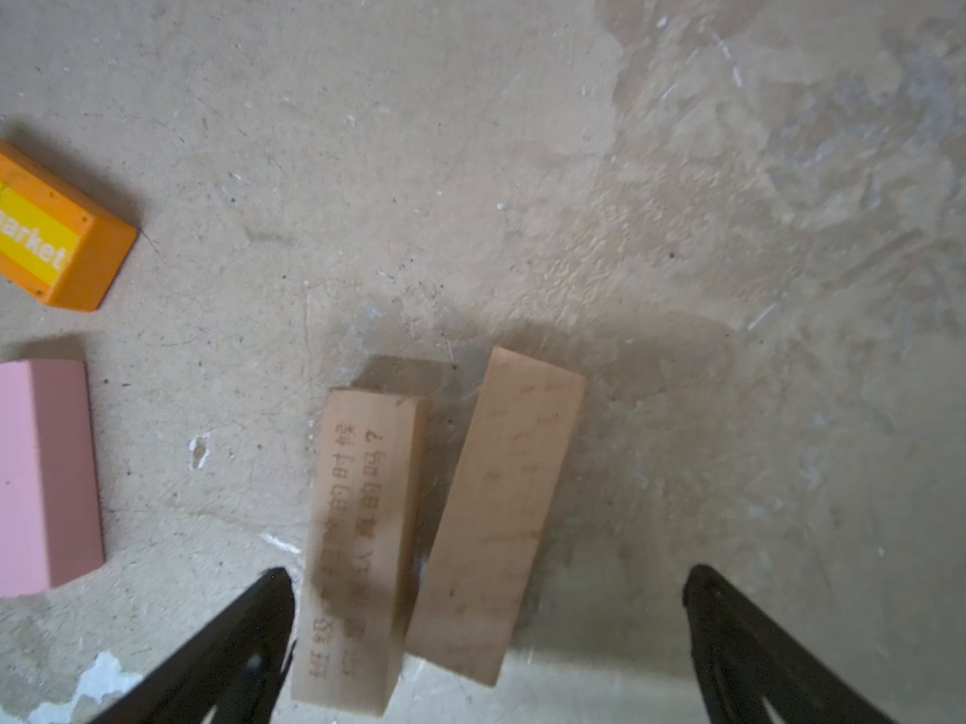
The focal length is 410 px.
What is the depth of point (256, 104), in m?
0.125
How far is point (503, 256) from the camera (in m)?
0.117
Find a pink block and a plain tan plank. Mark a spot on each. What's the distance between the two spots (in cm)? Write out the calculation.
Pink block: at (19, 438), depth ≈ 11.2 cm
Plain tan plank: at (477, 571), depth ≈ 10.2 cm
Gap in the image plane ≈ 12.9 cm
Depth gap = 11.2 − 10.2 = 1.0 cm
Straight-line distance = √(gap in the image plane² + depth gap²) = √(12.9² + 1.0²) = 12.9 cm
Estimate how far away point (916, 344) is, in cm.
10.7
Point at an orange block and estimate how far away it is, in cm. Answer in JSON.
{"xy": [31, 219], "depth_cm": 11.4}
